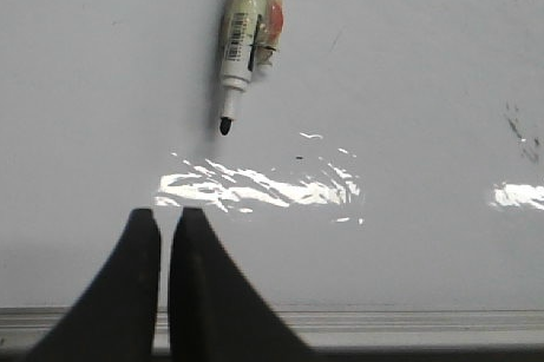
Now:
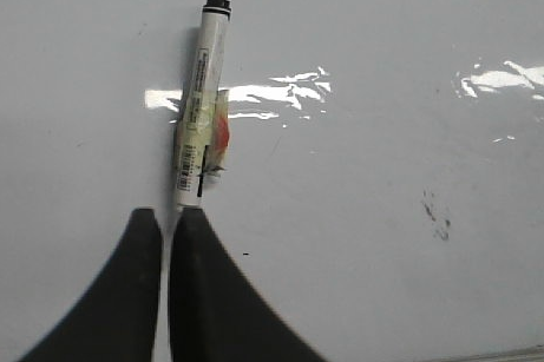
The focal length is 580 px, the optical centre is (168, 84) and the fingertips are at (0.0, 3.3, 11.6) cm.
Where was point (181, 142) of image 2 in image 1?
[231, 13]
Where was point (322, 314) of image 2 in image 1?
[393, 238]
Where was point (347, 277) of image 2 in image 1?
[421, 196]
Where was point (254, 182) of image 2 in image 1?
[310, 78]
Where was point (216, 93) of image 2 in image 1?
out of view
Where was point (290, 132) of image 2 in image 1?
[351, 29]
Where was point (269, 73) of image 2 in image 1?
out of view
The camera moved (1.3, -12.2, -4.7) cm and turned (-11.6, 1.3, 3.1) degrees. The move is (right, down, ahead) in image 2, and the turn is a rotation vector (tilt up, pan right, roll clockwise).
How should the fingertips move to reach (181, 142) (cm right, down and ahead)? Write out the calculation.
Same point in image 1: (231, 13)
Lens distortion: small
Corrected for the turn = (231, 13) rotated by (11.6, -1.3, -3.1) degrees = (213, -114)
Disparity in y = -114 - 142 = -256 px
Pixels from centre = -114 - 84 = -198 px
Depth = (focal length * move down - pixels from centre * move ahead) / disparity = (580 * (-12.2) - (-198) * (-4.7)) / (-256) = (-7076 - 930.6) / (-256) = -8006.6 / (-256) = 31.3 cm
Right of the camera = (x - centre x) * depth / focal length = (181 - 168) * 31.3 / 580 = 0.7 cm
Down from the camera = (y - centre y) * depth / focal length = (142 - 84) * 31.3 / 580 = 3.1 cm
Offset = (right, down, depth) - fingertips = (0.7, 3.1, 31.3) - (0.0, 3.3, 11.6) = (0.7, -0.2, 19.7) cm
Would the fingertips close on that exact spot? no
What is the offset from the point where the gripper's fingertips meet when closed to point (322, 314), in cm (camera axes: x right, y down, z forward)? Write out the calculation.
Same point in image 1: (393, 238)
Lens distortion: small
Corrected for the turn = (393, 238) rotated by (11.6, -1.3, -3.1) degrees = (376, 105)
Disparity in y = 105 - 314 = -209 px
Pixels from centre = 105 - 84 = 21 px
Depth = (focal length * move down - pixels from centre * move ahead) / disparity = (580 * (-12.2) - 21 * (-4.7)) / (-209) = (-7076 - (-98.7)) / (-209) = -6977.3 / (-209) = 33.4 cm
Right of the camera ~ 8.8 cm
Down from the camera ~ 13.1 cm
Offset = (right, down, depth) - fingertips = (8.8, 13.1, 33.4) - (0.0, 3.3, 11.6) = (8.8, 9.8, 21.8) cm
Would the fingertips close on that exact spot? no
